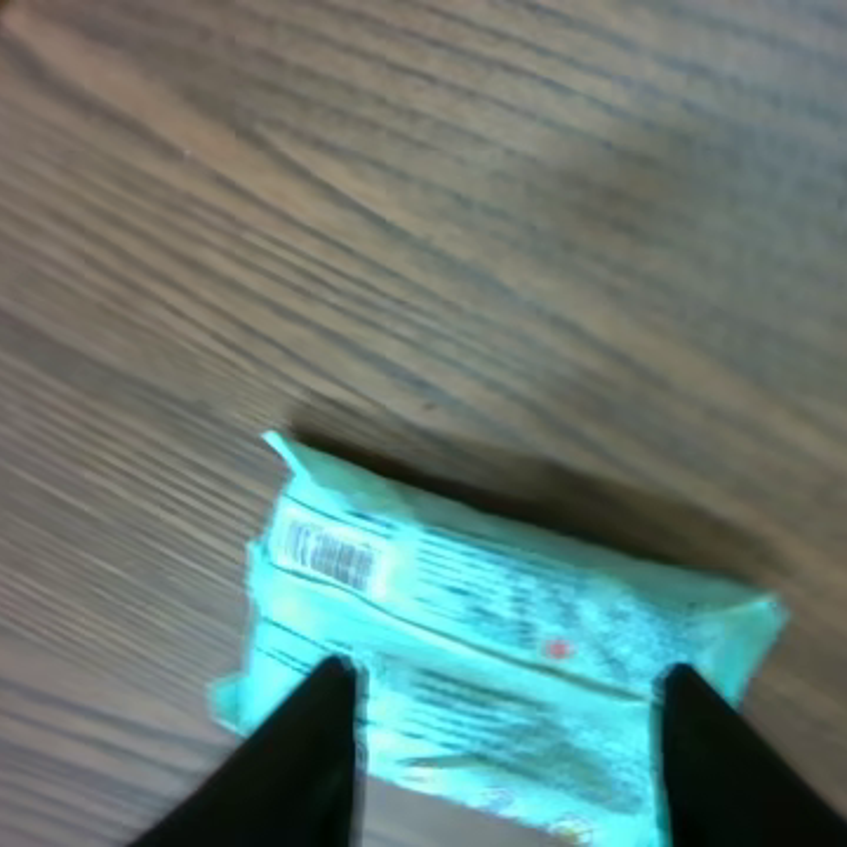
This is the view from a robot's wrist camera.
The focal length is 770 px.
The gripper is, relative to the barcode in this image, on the right.
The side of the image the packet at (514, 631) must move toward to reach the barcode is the left.
